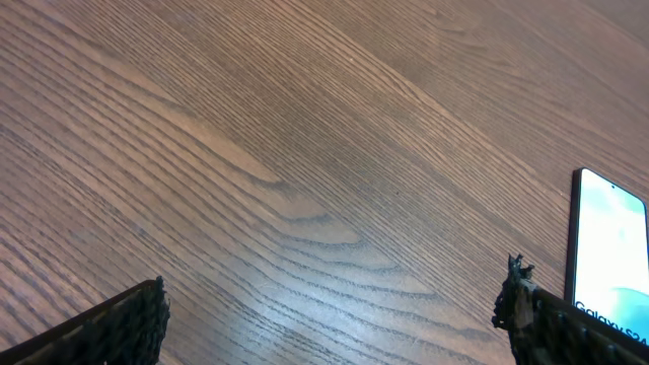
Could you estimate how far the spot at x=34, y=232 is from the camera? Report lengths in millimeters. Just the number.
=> 179
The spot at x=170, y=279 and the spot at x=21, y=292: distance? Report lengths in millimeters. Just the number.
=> 70
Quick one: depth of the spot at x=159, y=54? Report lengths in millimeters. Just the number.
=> 246
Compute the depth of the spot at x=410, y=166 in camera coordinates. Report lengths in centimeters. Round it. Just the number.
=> 27
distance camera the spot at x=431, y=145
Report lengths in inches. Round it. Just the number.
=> 11
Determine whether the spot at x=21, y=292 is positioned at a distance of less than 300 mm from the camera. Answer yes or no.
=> Yes
